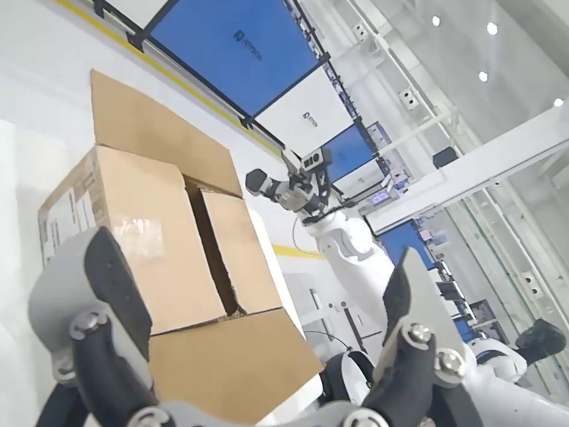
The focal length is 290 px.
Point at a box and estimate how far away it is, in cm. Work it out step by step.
Location: (227, 351)
Edges: (89, 151), (294, 391)
Size in pixels = sqrt((294 - 89)^2 + (391 - 151)^2) = 316 px
Physical size ≈ 40.5 cm
Depth = focal length * physical size / size in pixels = 290 * 40.5 / 316 = 37.2 cm
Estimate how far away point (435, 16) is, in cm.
512.3
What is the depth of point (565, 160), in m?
4.85
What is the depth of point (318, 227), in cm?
58.0
